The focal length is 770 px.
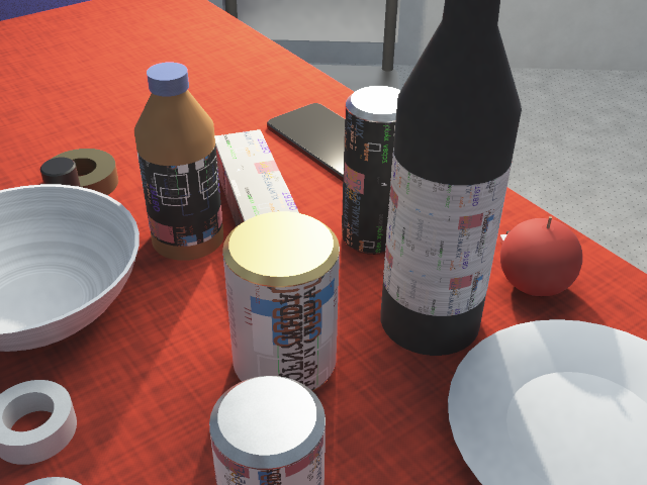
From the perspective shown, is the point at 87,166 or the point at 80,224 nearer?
the point at 80,224

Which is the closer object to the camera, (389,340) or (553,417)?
(553,417)

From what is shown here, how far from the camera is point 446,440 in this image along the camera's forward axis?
0.51 meters

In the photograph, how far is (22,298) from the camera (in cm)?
60.0

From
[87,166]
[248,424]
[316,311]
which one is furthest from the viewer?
[87,166]

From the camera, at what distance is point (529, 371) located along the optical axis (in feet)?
1.78

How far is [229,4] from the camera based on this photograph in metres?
1.82

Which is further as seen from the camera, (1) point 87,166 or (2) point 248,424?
(1) point 87,166

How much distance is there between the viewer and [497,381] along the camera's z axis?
53.2 centimetres

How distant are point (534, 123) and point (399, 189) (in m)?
2.27

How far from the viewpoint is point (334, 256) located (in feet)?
1.58

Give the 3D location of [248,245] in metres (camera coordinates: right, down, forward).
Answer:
(-0.047, 0.002, 0.486)

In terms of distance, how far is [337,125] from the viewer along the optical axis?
80.6cm

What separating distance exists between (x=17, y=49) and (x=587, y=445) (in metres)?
0.81

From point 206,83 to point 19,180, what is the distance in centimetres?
25.5

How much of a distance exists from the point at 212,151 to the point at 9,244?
185 millimetres

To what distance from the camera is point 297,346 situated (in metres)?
0.50

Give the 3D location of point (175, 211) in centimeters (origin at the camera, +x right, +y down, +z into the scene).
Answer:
(-11.8, -2.4, 61.3)

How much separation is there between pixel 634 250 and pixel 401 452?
1.79m

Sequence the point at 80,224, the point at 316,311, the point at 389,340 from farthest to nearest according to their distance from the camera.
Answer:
the point at 80,224 > the point at 389,340 > the point at 316,311

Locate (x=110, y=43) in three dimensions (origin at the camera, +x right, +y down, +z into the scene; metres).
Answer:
(-0.269, -0.251, 0.976)

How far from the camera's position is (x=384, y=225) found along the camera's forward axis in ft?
2.07

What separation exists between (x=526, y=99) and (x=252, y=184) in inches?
90.20
